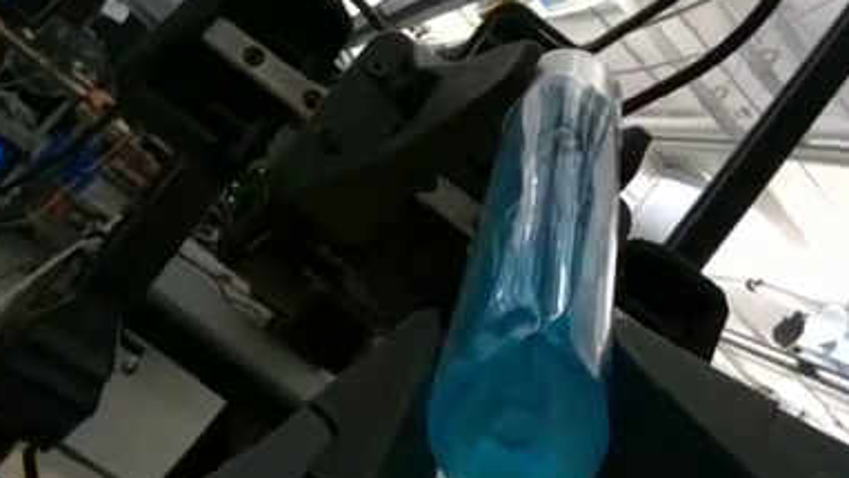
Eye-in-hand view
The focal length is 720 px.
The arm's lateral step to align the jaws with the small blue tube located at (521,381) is 0.002 meters left.
